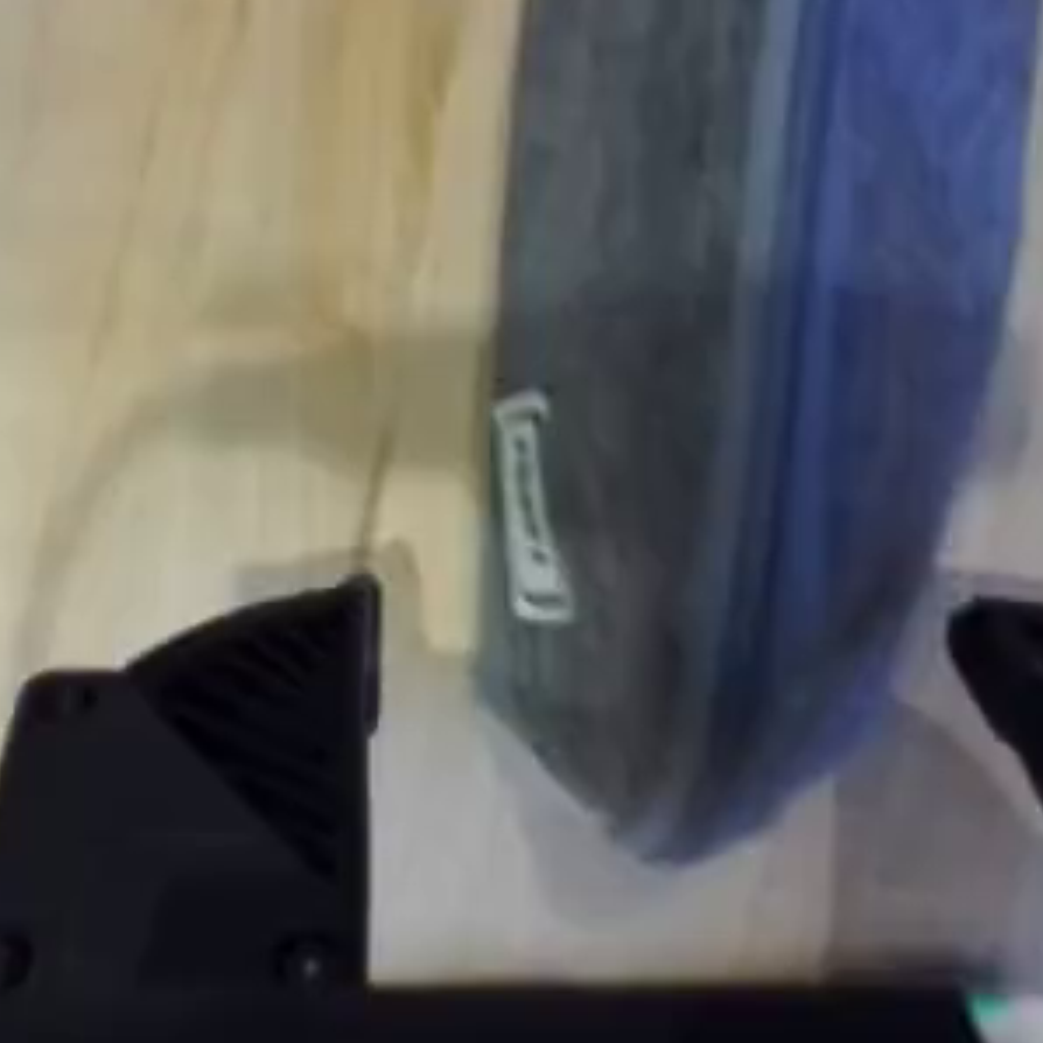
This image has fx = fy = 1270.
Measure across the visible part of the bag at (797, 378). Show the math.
True size ≈ 7.8 cm
Edge pixels: (490, 352), (985, 394)
Size in the image = √((985 - 490)² + (394 - 352)²) = 497 px
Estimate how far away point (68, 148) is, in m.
0.277
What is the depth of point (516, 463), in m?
0.213
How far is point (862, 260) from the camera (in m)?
0.183
